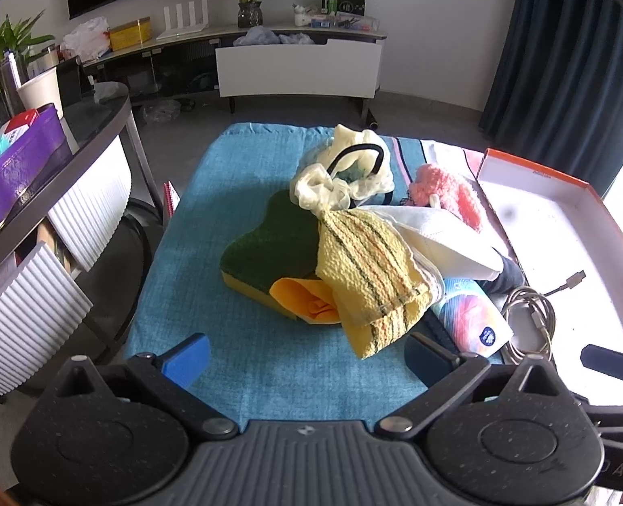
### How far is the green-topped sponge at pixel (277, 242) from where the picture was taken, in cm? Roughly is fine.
Roughly 24cm.

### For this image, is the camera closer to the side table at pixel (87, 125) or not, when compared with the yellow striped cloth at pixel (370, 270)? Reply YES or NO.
NO.

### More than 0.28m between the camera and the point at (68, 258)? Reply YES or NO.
YES.

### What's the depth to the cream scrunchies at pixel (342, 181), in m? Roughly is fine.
0.23m.

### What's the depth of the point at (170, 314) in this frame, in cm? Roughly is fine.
Roughly 23cm from the viewpoint.

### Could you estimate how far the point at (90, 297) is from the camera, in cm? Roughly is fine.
Maybe 66cm.

